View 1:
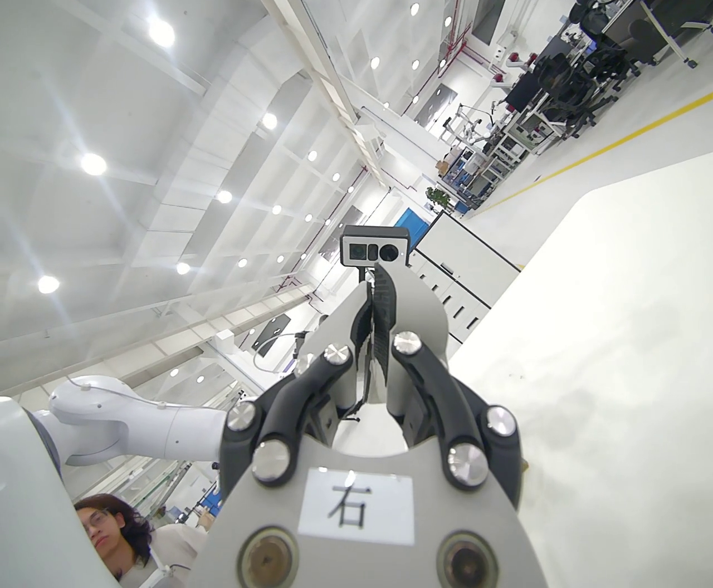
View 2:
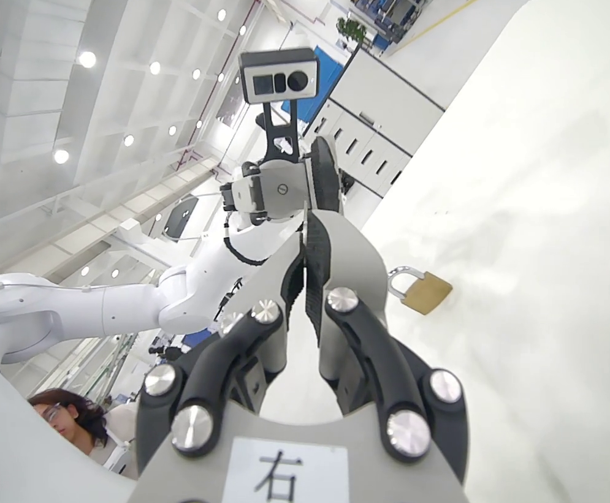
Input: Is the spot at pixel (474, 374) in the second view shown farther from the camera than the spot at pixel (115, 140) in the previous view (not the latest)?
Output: no
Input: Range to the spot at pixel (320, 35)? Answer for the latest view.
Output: about 5.86 m
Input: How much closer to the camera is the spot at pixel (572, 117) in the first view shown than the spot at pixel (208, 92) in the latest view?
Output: 2.18 m
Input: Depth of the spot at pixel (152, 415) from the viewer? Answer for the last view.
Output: about 0.06 m
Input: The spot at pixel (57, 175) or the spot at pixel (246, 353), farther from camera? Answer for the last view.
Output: the spot at pixel (57, 175)
